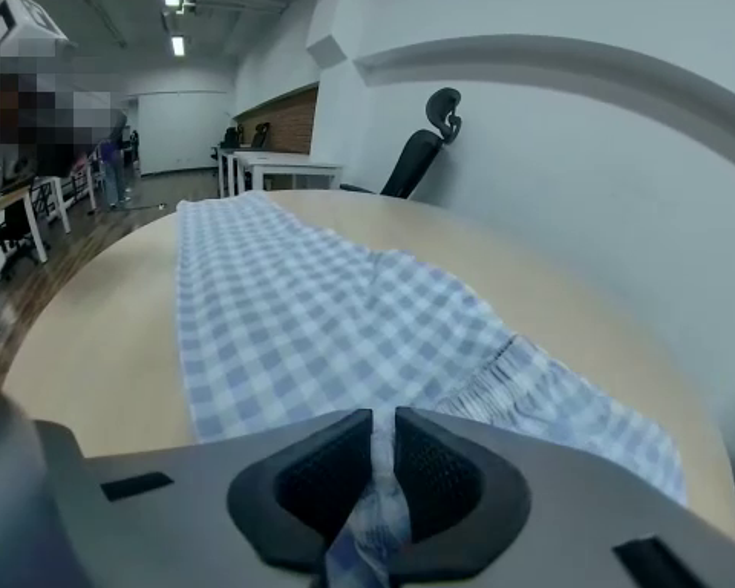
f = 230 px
Question: Find the depth of the spot at pixel x=253, y=133. In centimeters, please. Roughly is fine.
Answer: 353 cm

Question: Estimate how far from the lens the spot at pixel x=509, y=101 is. In centimeters, please. Roughly is fine.
Answer: 71 cm

Question: The spot at pixel x=397, y=294 and the spot at pixel x=334, y=106: distance, in centimeters? Roughly is fine.
Answer: 180 cm

Question: Of the spot at pixel x=231, y=195 and the spot at pixel x=392, y=394, is the latter farther from the camera? Reply YES or NO.
Answer: NO

Question: Need the closer of the spot at pixel x=455, y=175 and the spot at pixel x=334, y=106 to the camera.
Answer: The spot at pixel x=455, y=175

Question: From where this photo was taken, how far away is the spot at pixel x=397, y=294, in centimeters? Roughly is fine.
Answer: 20 cm

Question: How far would I have to move to get from the spot at pixel x=253, y=133 to the spot at pixel x=392, y=394 in a straight line, in centimeters? Roughly is fine.
Answer: 498 cm

